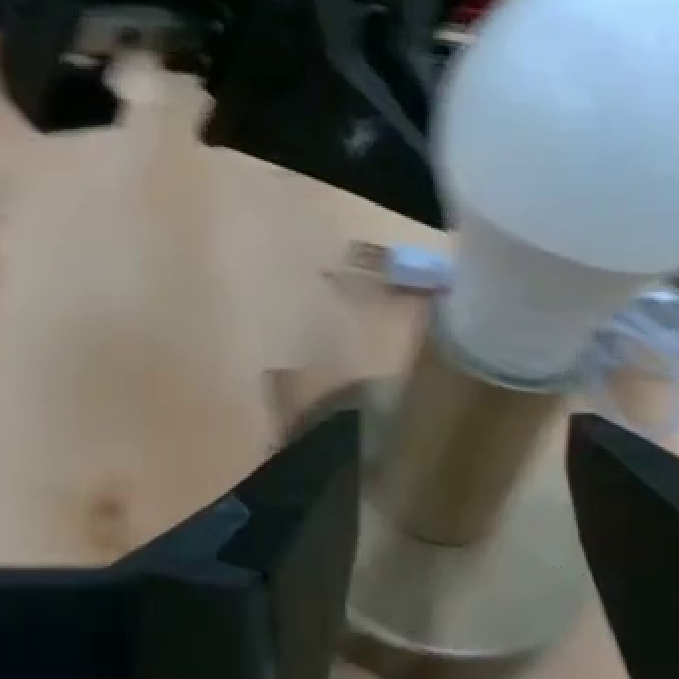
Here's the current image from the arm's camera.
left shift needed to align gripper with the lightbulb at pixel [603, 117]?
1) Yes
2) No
2)
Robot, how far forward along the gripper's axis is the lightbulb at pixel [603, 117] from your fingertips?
0.7 cm.
